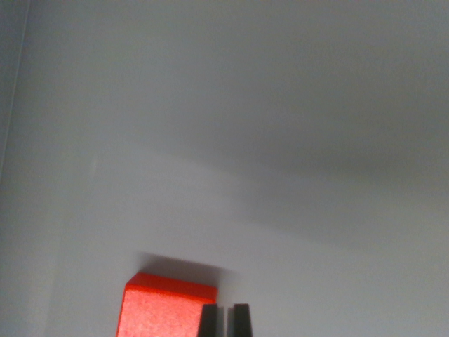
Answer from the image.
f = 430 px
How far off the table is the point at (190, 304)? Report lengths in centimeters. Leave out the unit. 1.9
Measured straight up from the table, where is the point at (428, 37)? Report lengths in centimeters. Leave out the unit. 0.0
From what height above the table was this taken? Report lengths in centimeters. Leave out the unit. 21.9
